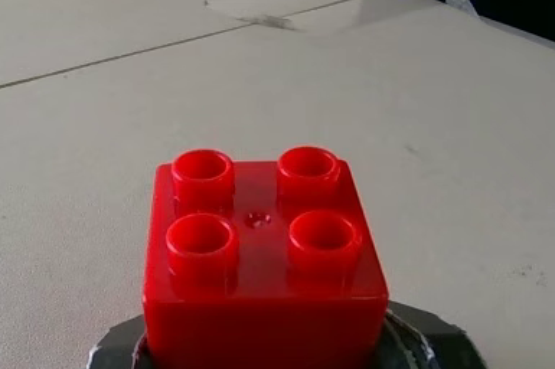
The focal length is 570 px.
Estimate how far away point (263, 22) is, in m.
0.244
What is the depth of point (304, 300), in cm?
6.8
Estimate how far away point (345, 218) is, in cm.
7.3
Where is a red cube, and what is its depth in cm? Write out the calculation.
Location: (265, 293)
Edge pixels: (143, 304), (386, 295)
Apparent size = √((386 − 143)² + (304 − 295)²) = 243 px
True size ≈ 2.9 cm
Distance from the camera = focal length × true size / apparent size = 570 × 2.9 / 243 = 6.8 cm
